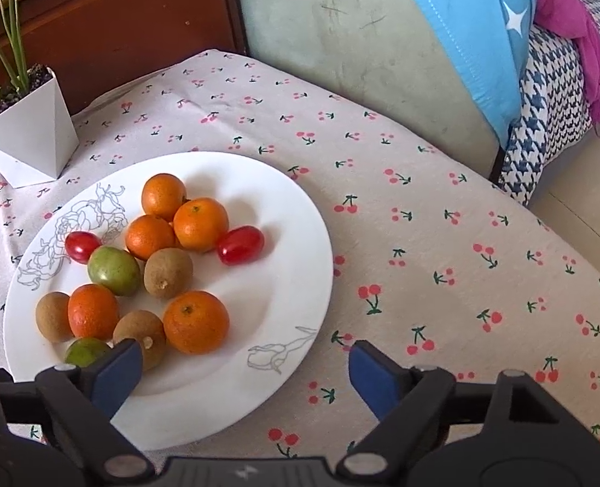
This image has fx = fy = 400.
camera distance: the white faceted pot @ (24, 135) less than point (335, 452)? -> No
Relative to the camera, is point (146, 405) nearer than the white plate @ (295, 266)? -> Yes
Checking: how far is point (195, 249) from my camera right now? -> 22.5 centimeters
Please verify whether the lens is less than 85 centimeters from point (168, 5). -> Yes
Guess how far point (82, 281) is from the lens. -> 22.9 centimeters
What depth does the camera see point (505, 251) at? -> 22.4 centimeters
